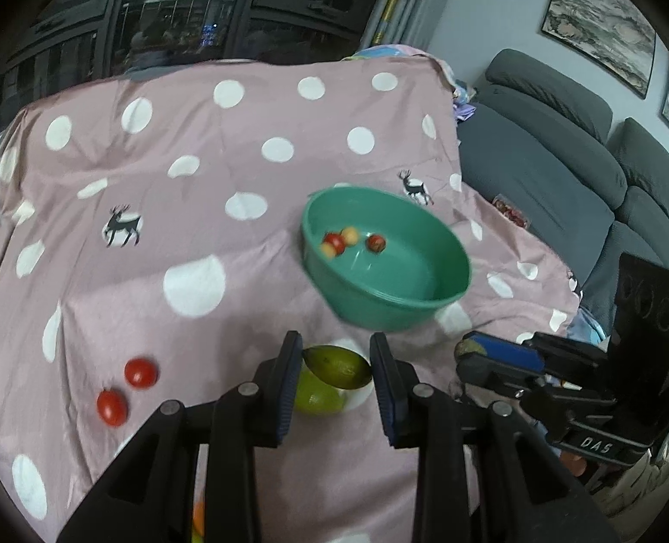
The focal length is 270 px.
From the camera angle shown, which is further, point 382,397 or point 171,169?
point 171,169

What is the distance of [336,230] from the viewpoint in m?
0.371

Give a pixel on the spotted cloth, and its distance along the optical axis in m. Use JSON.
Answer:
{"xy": [187, 207], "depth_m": 0.350}

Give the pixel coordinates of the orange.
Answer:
[199,524]

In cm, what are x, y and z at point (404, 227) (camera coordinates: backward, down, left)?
(-38.0, -6.6, -10.4)

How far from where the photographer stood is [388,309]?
0.759ft

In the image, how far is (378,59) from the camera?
545mm

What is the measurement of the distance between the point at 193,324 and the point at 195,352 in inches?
1.19

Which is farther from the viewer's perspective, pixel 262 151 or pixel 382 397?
pixel 262 151

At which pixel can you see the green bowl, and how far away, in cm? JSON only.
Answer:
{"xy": [381, 311], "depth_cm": 23.7}

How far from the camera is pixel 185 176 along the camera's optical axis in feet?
1.328

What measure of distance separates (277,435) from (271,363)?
1.35 inches

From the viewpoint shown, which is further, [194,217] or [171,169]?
[171,169]

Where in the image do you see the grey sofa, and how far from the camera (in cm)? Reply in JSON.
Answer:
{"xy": [554, 173], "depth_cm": 57.7}

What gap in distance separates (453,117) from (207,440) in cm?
82.7

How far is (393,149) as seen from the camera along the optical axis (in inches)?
23.14

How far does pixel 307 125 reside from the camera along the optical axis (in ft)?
1.756

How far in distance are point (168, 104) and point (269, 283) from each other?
1.461 ft

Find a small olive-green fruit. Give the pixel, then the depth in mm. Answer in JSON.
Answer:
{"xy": [338, 371], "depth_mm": 107}

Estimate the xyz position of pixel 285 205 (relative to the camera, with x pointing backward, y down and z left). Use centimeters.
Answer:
(-41.1, -10.6, 7.9)

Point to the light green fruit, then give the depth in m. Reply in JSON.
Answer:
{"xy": [317, 399], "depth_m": 0.192}

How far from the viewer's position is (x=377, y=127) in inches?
22.60

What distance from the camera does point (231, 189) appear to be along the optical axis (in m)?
0.404
